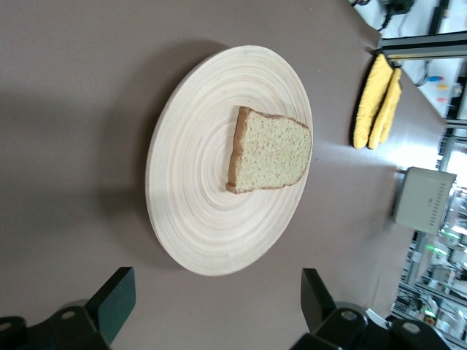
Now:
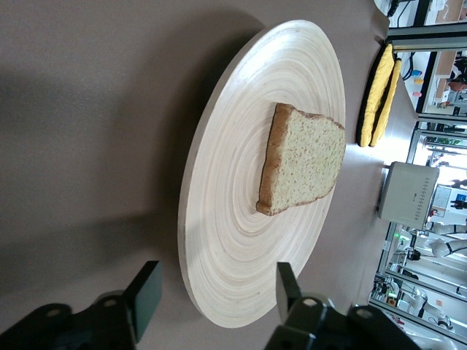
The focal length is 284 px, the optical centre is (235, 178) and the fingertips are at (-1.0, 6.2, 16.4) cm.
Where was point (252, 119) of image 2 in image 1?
[216, 117]
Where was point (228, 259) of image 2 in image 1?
[197, 223]
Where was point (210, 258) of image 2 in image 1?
[179, 218]
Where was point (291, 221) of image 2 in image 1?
[263, 203]
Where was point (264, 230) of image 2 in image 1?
[235, 207]
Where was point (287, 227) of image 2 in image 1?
[258, 207]
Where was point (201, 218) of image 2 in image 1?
[168, 187]
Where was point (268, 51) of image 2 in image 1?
[221, 68]
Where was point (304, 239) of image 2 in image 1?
[276, 220]
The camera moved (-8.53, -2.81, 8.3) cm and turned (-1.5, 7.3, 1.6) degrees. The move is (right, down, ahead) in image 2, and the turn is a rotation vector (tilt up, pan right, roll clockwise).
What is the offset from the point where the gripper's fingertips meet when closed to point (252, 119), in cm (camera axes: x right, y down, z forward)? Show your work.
Same point in image 1: (216, 117)
Lens distortion: small
Corrected for the turn = (216, 117) rotated by (1.5, -7.3, -1.6) degrees = (177, 109)
Disparity in x = 177 − 252 = -75 px
Pixels from centre = 177 − 235 = -58 px
Depth = (focal length × move right − pixels from centre × move ahead) / disparity = (284 × (-8.53) − (-58) × 8.3) / (-75) = (-2422.52 − (-481.4)) / (-75) = -1941.12 / (-75) = 25.9 cm
Right of the camera = (x − centre x) × depth / focal length = (252 − 235) × 25.9 / 284 = 1.6 cm
Down from the camera = (y − centre y) × depth / focal length = (119 − 178) × 25.9 / 284 = -5.4 cm
From the fingertips = (right, down, depth) − fingertips = (1.6, -5.4, 25.9) − (-1.0, 6.2, 16.4) = (2.6, -11.6, 9.5) cm
Would the fingertips close on that exact spot? no
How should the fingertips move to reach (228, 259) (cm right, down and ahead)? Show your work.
Same point in image 1: (197, 223)
Lens distortion: small
Corrected for the turn = (197, 223) rotated by (1.5, -7.3, -1.6) degrees = (161, 218)
Disparity in x = 161 − 228 = -67 px
Pixels from centre = 161 − 235 = -74 px
Depth = (focal length × move right − pixels from centre × move ahead) / disparity = (284 × (-8.53) − (-74) × 8.3) / (-67) = (-2422.52 − (-614.2)) / (-67) = -1808.32 / (-67) = 27.0 cm
Right of the camera = (x − centre x) × depth / focal length = (228 − 235) × 27.0 / 284 = -0.7 cm
Down from the camera = (y − centre y) × depth / focal length = (259 − 178) × 27.0 / 284 = 7.7 cm
From the fingertips = (right, down, depth) − fingertips = (-0.7, 7.7, 27.0) − (-1.0, 6.2, 16.4) = (0.3, 1.5, 10.6) cm
Would the fingertips close on that exact spot? no
